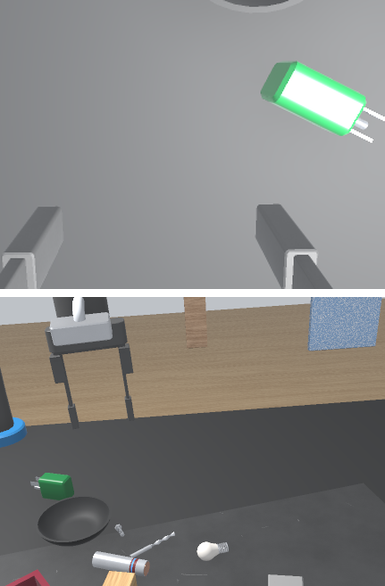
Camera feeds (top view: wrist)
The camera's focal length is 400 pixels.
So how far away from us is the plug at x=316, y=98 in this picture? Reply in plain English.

The camera is separated from the plug at x=316, y=98 by 0.201 m.

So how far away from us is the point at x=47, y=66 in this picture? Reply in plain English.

The camera is separated from the point at x=47, y=66 by 0.223 m.

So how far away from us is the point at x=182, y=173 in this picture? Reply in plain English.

The camera is separated from the point at x=182, y=173 by 0.241 m.

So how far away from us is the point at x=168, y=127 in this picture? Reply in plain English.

The camera is separated from the point at x=168, y=127 by 0.235 m.

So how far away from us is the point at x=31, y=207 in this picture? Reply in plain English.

The camera is separated from the point at x=31, y=207 by 0.239 m.

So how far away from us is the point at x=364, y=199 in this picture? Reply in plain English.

The camera is separated from the point at x=364, y=199 by 0.251 m.

